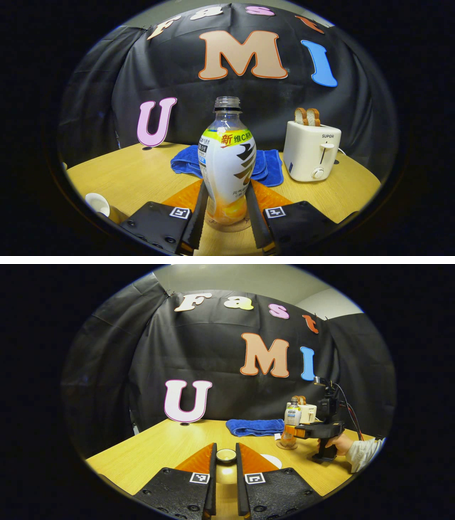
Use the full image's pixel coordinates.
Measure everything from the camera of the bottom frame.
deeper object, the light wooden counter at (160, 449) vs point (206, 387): Point (206, 387).
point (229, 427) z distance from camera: 51.2 cm.
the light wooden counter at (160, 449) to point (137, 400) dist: 44.4 cm.
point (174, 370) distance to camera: 64.1 cm.
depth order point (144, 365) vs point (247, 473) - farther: Point (144, 365).
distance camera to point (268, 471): 7.8 cm.
